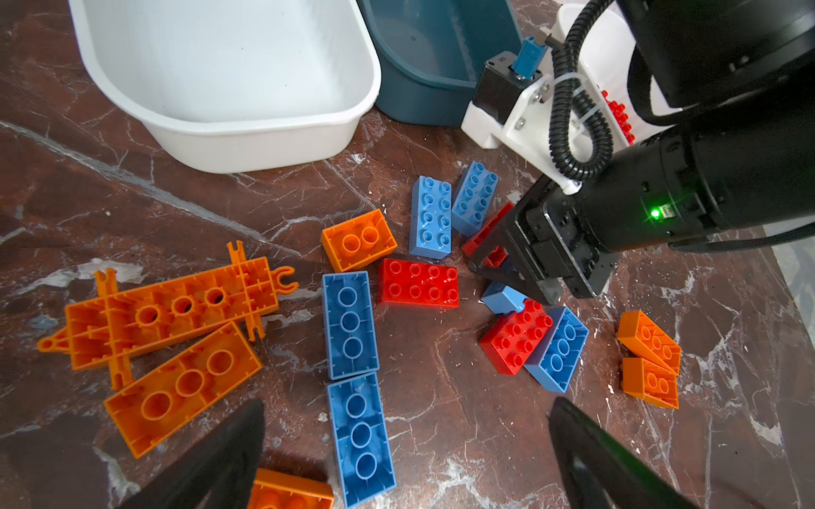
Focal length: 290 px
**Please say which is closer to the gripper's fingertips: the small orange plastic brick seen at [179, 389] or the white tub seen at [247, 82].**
small orange plastic brick

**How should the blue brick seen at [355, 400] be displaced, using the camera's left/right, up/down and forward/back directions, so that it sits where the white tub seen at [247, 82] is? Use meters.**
left 0.099 / up 0.223 / forward 0.054

